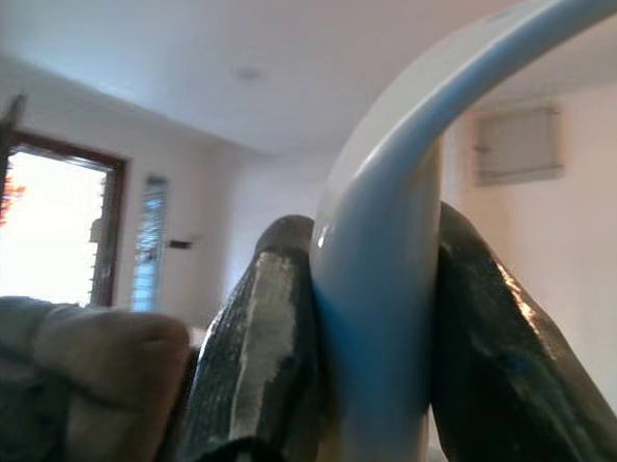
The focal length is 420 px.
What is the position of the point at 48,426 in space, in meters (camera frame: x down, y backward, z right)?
(0.407, -0.866, -0.542)

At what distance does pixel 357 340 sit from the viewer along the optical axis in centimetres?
6.7

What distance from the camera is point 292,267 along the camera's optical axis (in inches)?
2.73

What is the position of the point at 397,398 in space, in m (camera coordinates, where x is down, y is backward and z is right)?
(0.028, -0.071, 0.015)

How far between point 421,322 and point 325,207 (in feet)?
0.078

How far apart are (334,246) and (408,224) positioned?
0.011 meters

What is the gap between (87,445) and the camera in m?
0.828

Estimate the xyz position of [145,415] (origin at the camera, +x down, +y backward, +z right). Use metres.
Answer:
(0.372, -0.838, -0.327)

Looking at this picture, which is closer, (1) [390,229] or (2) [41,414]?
(1) [390,229]

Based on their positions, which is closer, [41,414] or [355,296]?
[355,296]

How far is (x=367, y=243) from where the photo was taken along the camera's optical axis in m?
0.061

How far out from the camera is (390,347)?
0.067 metres

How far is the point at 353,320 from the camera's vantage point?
6.5 cm

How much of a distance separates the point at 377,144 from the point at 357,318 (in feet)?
0.088

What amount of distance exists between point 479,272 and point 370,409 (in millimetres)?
29

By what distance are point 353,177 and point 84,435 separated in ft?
3.263

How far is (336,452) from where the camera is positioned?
3.03 inches

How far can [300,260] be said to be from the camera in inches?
2.79

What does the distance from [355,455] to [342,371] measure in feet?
0.063

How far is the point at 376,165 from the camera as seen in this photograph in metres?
0.061
